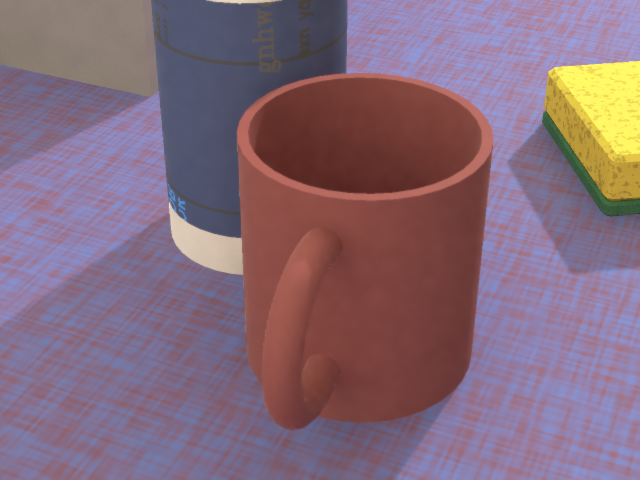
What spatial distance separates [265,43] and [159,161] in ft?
0.395

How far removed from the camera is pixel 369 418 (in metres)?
0.326

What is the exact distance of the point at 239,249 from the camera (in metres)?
0.378

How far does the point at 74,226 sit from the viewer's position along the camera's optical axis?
0.407 metres

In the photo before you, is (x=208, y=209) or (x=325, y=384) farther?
(x=208, y=209)

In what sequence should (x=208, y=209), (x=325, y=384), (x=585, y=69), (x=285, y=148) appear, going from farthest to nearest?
(x=585, y=69)
(x=208, y=209)
(x=285, y=148)
(x=325, y=384)

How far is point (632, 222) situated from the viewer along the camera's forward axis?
410 millimetres

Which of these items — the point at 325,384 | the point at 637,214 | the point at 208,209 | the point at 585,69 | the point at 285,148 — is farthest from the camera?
the point at 585,69

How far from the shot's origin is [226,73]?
0.341 metres

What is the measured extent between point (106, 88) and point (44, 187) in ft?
0.263

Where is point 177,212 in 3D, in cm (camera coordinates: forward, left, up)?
(38.6, 4.8, 0.9)

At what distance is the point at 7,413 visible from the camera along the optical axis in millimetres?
329

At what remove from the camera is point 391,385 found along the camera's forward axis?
0.320 metres

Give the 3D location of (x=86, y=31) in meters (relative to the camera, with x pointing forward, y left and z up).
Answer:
(0.482, 0.098, 0.088)

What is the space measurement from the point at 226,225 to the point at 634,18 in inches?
10.89

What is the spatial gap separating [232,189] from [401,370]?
0.284ft

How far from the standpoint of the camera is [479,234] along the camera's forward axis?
31.4 cm

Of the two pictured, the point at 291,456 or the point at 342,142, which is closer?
the point at 291,456

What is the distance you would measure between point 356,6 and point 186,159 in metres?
0.226

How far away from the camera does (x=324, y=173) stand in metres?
0.355

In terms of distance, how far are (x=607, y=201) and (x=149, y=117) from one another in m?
0.187

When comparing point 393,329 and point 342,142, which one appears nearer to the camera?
point 393,329

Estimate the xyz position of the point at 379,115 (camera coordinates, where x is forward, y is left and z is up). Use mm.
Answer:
(344, -18, 37)
